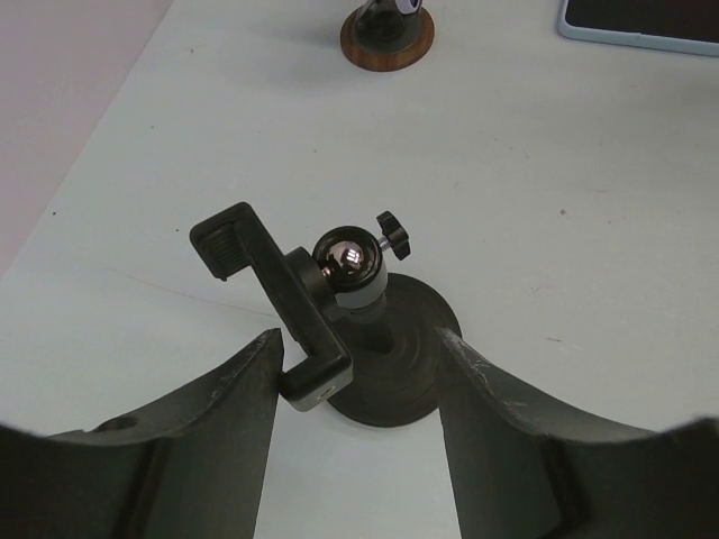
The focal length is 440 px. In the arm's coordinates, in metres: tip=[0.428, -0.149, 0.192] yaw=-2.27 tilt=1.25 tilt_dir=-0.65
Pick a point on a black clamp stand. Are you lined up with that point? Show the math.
Black clamp stand: at (363, 320)
Where the gripper would land if lowered straight down: (396, 383)
Gap right in the image ≈ -0.007 m
Gap up in the image ≈ 0.018 m
Image right, in the arm's axes = (cos(yaw), sin(yaw)) = (cos(-2.27), sin(-2.27)) = (-0.644, -0.765)
Image up, in the arm's axes = (-sin(yaw), cos(yaw)) = (0.765, -0.644)
Move = gap right × image right + gap up × image up = -0.007 × (-0.644, -0.765) + 0.018 × (0.765, -0.644) = (0.018, -0.006) m
Target = tip + move = (0.428, -0.149) + (0.018, -0.006) = (0.446, -0.155) m
Length of the move = √(0.018² + (-0.006)²) = 0.019 m
Lined up (within 0.02 m)? 0.019 < 0.02, so yes
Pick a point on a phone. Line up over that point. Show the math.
Phone: at (663, 25)
Where the gripper would land if lowered straight down: (396, 383)
Gap right in the image ≈ 0.248 m
Gap up in the image ≈ 0.306 m
Image right, in the arm's axes = (cos(yaw), sin(yaw)) = (cos(-2.27), sin(-2.27)) = (-0.644, -0.765)
Image up, in the arm's axes = (-sin(yaw), cos(yaw)) = (0.765, -0.644)
Move = gap right × image right + gap up × image up = 0.248 × (-0.644, -0.765) + 0.306 × (0.765, -0.644) = (0.074, -0.387) m
Target = tip + move = (0.428, -0.149) + (0.074, -0.387) = (0.502, -0.536) m
Length of the move = √(0.074² + (-0.387)²) = 0.394 m
Already lined up (within 0.02 m)? 0.394 ≥ 0.02, so no
